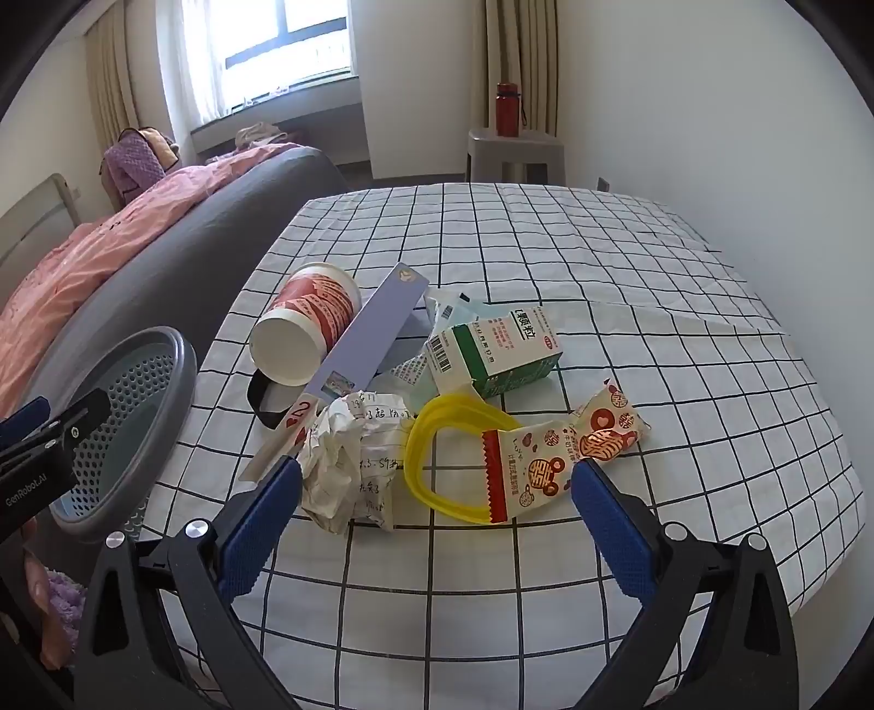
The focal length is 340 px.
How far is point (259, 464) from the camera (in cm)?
16.8
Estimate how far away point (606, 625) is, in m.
0.12
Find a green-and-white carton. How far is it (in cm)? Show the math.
Position in the image: (496, 356)
Endpoints: (484, 319), (504, 391)
Size in pixels = √((504 − 484)² + (391 − 319)²) = 75 px
True size ≈ 4.8 cm
Depth = focal length × true size / size in pixels = 340 × 4.8 / 75 = 21.8 cm
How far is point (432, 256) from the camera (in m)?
0.37
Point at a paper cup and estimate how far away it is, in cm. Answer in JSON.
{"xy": [317, 304], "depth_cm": 21.0}
